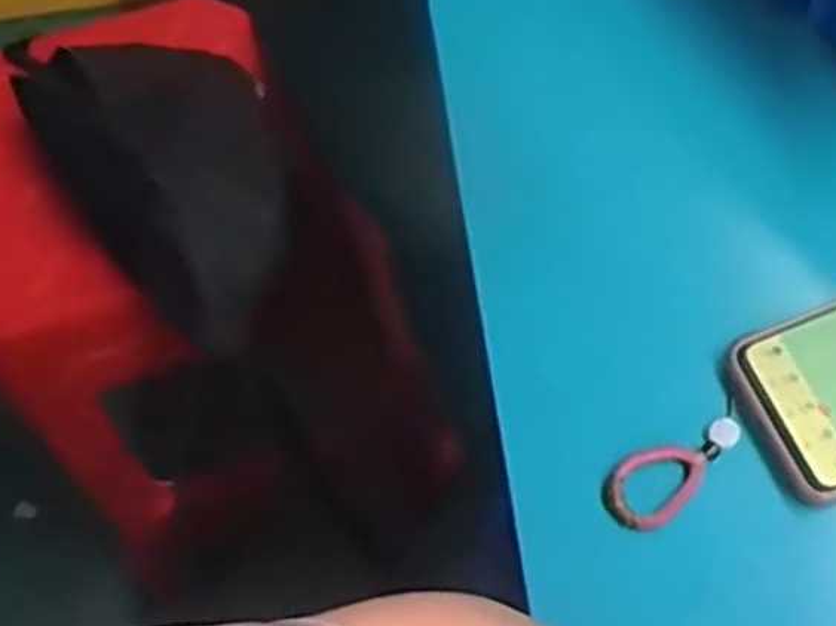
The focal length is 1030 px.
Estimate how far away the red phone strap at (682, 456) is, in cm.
42.5
